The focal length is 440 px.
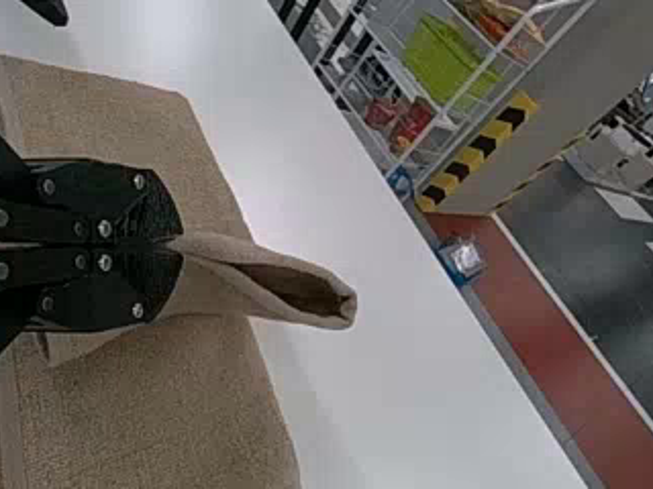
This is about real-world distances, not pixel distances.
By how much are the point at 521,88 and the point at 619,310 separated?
2.465 m

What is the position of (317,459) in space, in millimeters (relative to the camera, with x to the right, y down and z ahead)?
(-7, 158, 325)

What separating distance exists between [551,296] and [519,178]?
34.77 inches

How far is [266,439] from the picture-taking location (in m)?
0.286

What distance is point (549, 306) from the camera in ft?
9.534

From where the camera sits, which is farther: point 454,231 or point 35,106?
point 454,231

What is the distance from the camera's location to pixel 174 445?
256 millimetres

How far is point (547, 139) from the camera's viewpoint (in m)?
2.512

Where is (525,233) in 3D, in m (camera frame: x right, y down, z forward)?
(1.579, -0.089, 3.489)

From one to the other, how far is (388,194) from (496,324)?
199.9 centimetres

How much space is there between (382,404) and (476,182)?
2.391 metres

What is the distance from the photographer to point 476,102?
5.614 feet

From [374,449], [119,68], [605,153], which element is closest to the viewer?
[374,449]

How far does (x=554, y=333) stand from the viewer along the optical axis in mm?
2699

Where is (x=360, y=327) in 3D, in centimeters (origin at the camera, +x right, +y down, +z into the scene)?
(3.3, 8.1, 43.7)

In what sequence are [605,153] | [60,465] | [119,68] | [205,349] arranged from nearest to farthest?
1. [60,465]
2. [205,349]
3. [119,68]
4. [605,153]

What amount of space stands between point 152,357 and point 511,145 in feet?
8.116

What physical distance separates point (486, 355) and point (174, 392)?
14.63 inches

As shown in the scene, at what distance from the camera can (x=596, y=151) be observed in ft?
21.272

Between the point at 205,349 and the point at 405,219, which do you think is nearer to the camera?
the point at 205,349

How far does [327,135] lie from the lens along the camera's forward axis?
2.126ft

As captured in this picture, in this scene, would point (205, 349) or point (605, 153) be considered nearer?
point (205, 349)

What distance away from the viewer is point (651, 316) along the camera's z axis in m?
3.936
